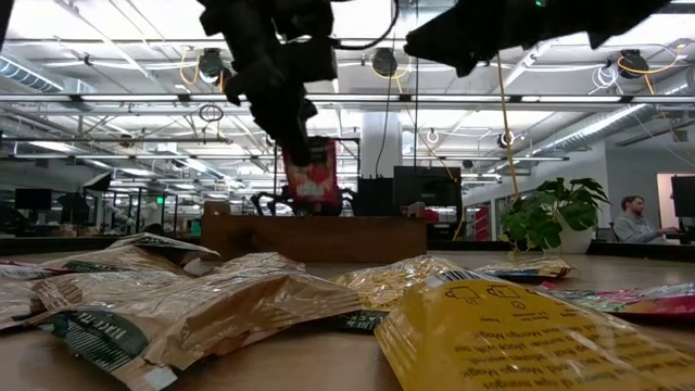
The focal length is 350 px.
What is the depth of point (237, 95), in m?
0.338
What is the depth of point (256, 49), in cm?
40.3
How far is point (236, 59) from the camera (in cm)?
41.1
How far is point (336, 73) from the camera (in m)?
0.424
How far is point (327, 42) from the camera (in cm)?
39.7
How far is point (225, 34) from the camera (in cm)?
41.9
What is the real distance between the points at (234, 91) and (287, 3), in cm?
15.3
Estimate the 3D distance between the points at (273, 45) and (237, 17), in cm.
5.2
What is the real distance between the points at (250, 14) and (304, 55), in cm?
8.4
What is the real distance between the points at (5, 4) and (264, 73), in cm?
34.2
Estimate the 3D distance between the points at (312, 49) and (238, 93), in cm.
11.0
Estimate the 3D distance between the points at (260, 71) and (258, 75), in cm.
0.4
